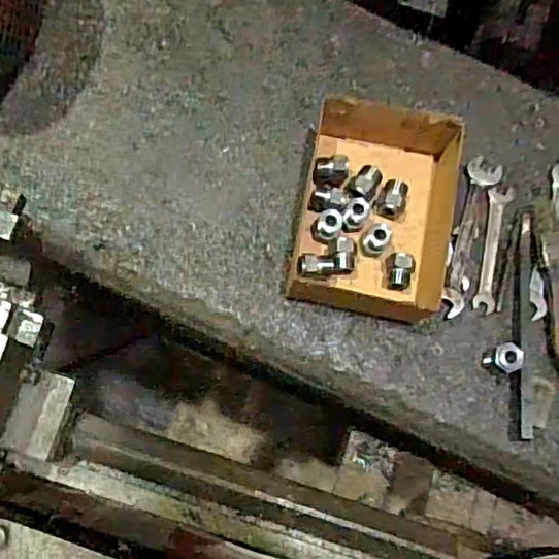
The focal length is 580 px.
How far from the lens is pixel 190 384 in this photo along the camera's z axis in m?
0.558

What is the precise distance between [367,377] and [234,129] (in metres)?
0.243

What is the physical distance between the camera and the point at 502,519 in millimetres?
586

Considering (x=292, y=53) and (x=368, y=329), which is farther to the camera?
(x=292, y=53)

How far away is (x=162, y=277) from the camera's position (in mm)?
480

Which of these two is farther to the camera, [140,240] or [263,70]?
[263,70]

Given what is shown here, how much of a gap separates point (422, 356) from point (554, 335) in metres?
0.111

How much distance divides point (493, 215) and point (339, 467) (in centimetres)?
27.7

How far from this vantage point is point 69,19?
541 mm

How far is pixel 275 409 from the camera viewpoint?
581 millimetres

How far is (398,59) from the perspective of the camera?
0.563 metres

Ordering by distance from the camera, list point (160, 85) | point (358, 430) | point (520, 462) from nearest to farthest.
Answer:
1. point (520, 462)
2. point (160, 85)
3. point (358, 430)

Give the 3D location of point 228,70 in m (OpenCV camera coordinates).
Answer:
(-0.047, -0.183, 0.540)

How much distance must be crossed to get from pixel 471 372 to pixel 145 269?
0.928ft

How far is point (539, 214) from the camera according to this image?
528 mm

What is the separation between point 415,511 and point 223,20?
1.644 ft

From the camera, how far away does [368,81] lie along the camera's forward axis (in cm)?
55.1

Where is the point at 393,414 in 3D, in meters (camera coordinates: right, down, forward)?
(0.092, 0.111, 0.475)

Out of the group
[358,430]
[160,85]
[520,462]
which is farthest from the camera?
[358,430]

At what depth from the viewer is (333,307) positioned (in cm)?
48.0

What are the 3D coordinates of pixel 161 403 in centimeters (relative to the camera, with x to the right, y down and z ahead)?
(-11.6, 12.3, 55.8)

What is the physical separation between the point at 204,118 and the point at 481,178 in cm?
24.6

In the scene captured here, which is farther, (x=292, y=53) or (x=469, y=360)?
(x=292, y=53)
